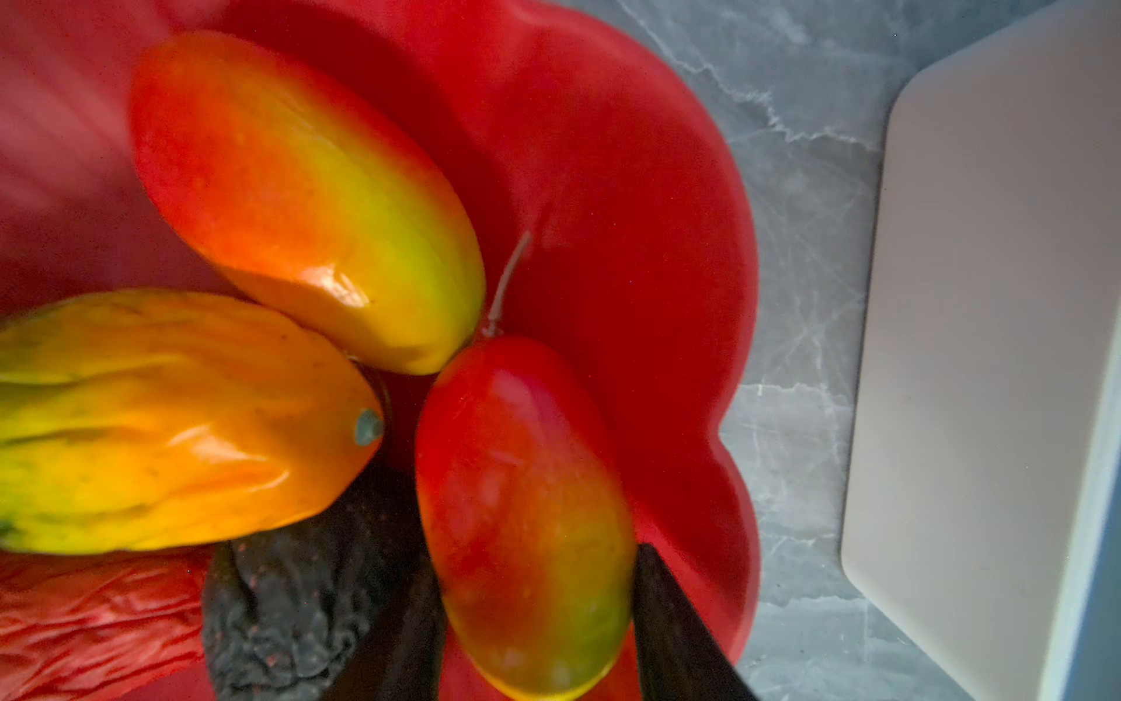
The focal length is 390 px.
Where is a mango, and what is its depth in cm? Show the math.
Position in the image: (285, 179)
Endpoints: (239, 288), (370, 106)
Span in pixels = √((370 − 239)² + (288 − 106)²) = 224 px
True span ≈ 4.4 cm
Depth = focal length × true span / span in pixels = 390 × 4.4 / 224 = 7.7 cm
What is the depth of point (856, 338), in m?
0.139
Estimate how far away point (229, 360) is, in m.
0.067
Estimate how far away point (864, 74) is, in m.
0.126
